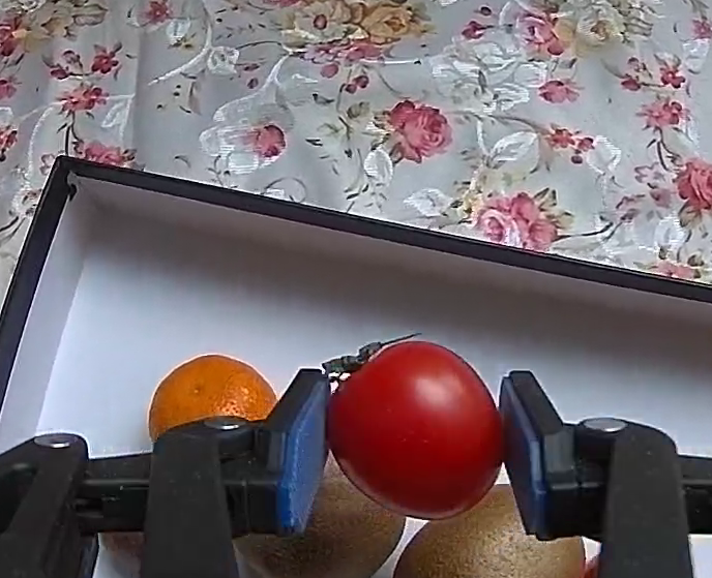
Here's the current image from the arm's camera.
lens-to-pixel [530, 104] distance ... 0.283 m
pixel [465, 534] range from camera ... 0.203 m
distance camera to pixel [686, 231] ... 0.264 m
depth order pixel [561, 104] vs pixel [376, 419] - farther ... pixel [561, 104]
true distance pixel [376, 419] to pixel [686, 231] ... 0.184 m
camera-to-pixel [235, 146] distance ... 0.280 m
